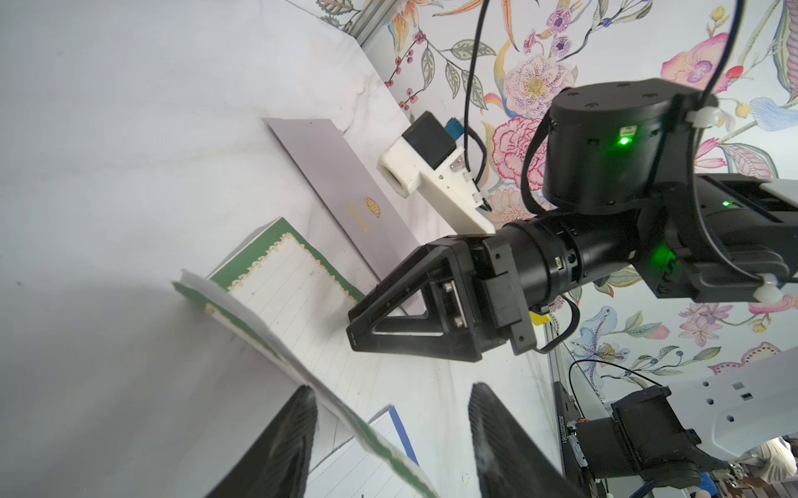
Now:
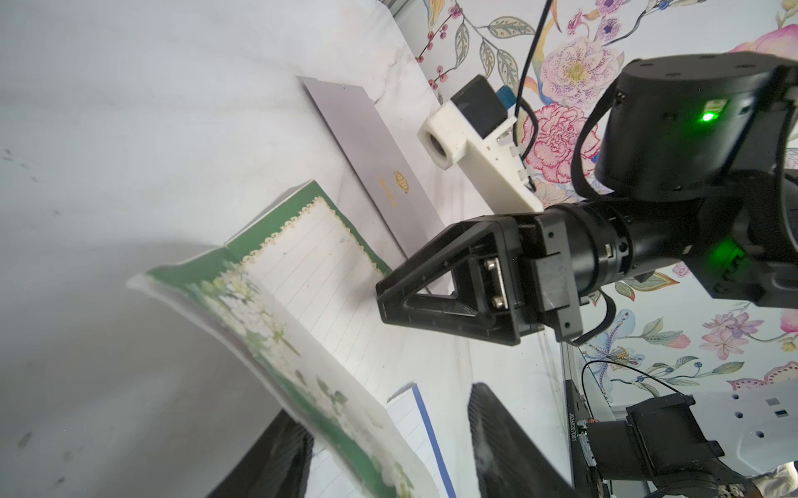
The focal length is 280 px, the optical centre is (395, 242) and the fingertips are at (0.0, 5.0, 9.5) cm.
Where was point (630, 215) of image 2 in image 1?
[576, 228]
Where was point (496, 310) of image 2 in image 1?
[457, 329]
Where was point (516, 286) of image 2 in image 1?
[473, 306]
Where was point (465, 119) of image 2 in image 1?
[416, 153]
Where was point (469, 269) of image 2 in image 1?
[432, 292]
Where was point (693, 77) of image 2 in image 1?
[606, 107]
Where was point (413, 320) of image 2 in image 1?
[381, 346]
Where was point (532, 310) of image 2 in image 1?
[490, 326]
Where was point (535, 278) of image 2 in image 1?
[487, 297]
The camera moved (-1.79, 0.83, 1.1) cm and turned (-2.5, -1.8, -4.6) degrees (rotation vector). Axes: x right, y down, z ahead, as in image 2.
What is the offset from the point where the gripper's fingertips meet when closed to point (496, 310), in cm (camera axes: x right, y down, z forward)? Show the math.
Same point in image 1: (457, 329)
Lens distortion: small
Without the rotation = (457, 329) rotated by (2.5, 1.8, 4.6) degrees = (459, 321)
Disparity in x = 459 - 496 = -37 px
Pixels from centre = 459 - 395 = 64 px
Depth = (focal length * move right - pixels from centre * move ahead) / disparity = (280 * (-1.79) - 64 * 1.1) / (-37) = (-501.2 - 70.4) / (-37) = -571.6 / (-37) = 15.4 cm
Right of the camera ≈ 5.5 cm
Down from the camera ≈ 3.5 cm
From the fingertips = (right, down, depth) - fingertips = (5.5, 3.5, 15.4) - (0.0, 5.0, 9.5) = (5.5, -1.5, 5.9) cm
If I closed now, would that point be between the fingertips? no
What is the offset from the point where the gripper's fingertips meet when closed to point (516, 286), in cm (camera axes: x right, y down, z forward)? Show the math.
Same point in image 1: (473, 306)
Lens distortion: small
Without the rotation = (473, 306) rotated by (2.5, 1.8, 4.6) degrees = (477, 300)
Disparity in x = 477 - 516 = -39 px
Pixels from centre = 477 - 395 = 82 px
Depth = (focal length * move right - pixels from centre * move ahead) / disparity = (280 * (-1.79) - 82 * 1.1) / (-39) = (-501.2 - 90.2) / (-39) = -591.4 / (-39) = 15.2 cm
Right of the camera = (x - centre x) * depth / focal length = (516 - 395) * 15.2 / 280 = 6.6 cm
Down from the camera = (y - centre y) * depth / focal length = (286 - 242) * 15.2 / 280 = 2.4 cm
From the fingertips = (right, down, depth) - fingertips = (6.6, 2.4, 15.2) - (0.0, 5.0, 9.5) = (6.6, -2.6, 5.7) cm
If I closed now, would that point be between the fingertips? no
